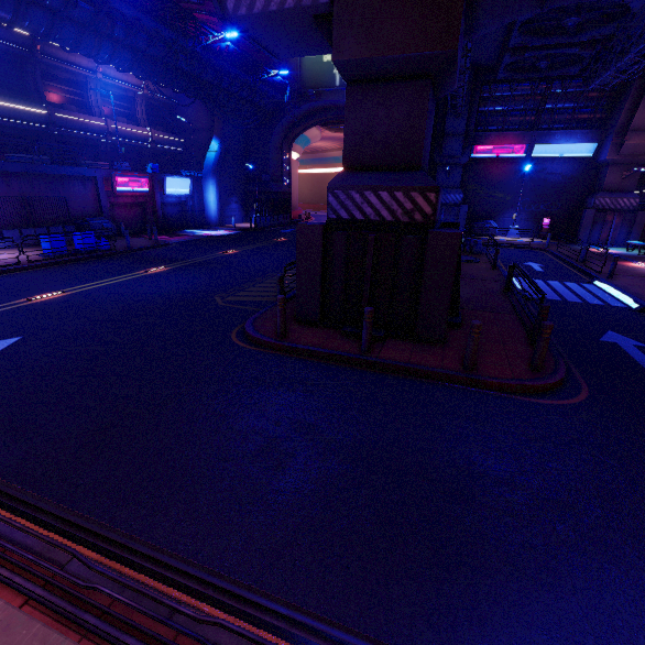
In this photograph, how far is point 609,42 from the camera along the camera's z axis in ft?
60.5

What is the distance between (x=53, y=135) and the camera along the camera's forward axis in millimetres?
27343

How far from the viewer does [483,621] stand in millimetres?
3224

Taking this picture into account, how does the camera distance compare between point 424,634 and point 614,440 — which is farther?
point 614,440

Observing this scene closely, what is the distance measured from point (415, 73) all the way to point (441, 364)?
6.52 metres

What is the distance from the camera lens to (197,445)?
531cm

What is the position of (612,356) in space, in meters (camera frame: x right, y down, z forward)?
(7.26, 0.85, 8.93)

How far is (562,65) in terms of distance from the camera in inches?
945

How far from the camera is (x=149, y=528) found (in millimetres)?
3970

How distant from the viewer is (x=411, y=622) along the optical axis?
3.19 m

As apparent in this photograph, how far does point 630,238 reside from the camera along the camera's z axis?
1107 inches

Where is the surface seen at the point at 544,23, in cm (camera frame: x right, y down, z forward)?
(1107, -1493, 1791)

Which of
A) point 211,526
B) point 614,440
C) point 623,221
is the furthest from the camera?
point 623,221

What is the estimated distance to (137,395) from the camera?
6530 mm

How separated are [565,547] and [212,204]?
36.7 m

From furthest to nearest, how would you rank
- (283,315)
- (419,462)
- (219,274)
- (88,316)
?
(219,274) > (88,316) > (283,315) > (419,462)

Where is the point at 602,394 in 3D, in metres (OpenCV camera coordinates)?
(5.61, 1.45, 7.13)

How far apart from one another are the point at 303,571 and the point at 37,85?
36610mm

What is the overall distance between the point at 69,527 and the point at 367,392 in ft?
17.1

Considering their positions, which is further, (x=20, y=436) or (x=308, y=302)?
(x=308, y=302)

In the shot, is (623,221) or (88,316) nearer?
(88,316)

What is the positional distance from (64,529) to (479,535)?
13.4ft

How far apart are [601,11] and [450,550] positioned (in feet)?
79.4
